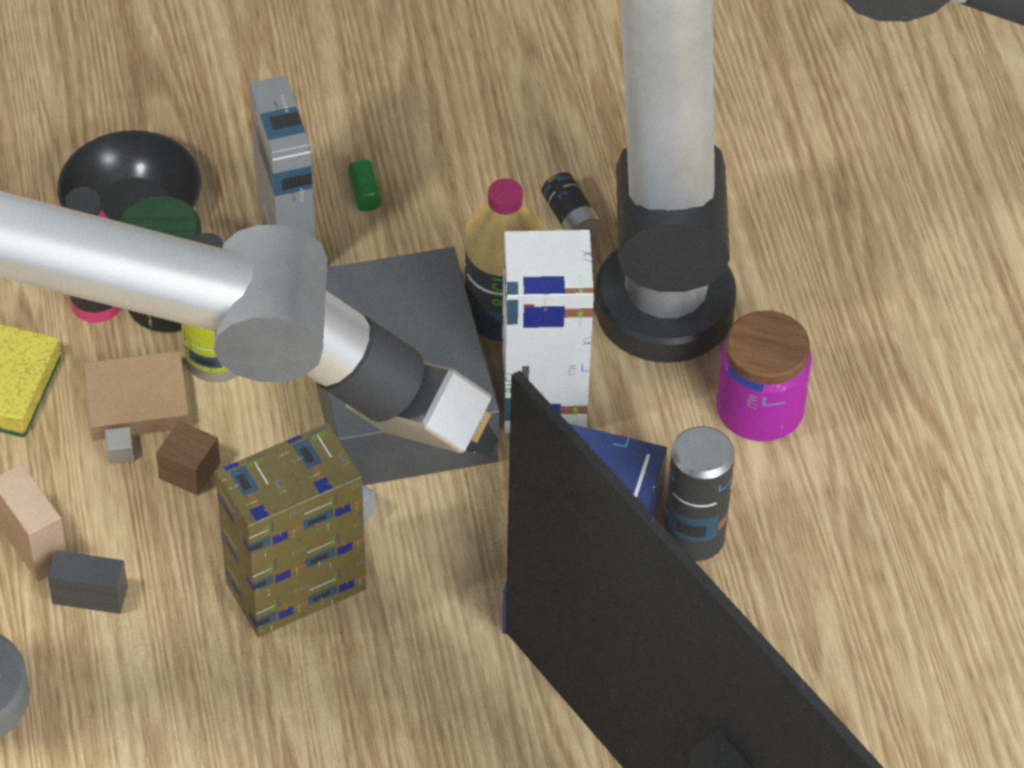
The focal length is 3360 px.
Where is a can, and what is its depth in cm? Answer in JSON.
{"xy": [700, 490], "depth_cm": 278.4}
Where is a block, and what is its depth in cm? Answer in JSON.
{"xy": [87, 582], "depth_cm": 280.7}
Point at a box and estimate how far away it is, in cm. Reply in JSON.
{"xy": [292, 529], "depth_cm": 272.5}
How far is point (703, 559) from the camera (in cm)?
286.9
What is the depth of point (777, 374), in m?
2.872
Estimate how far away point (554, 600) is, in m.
2.611
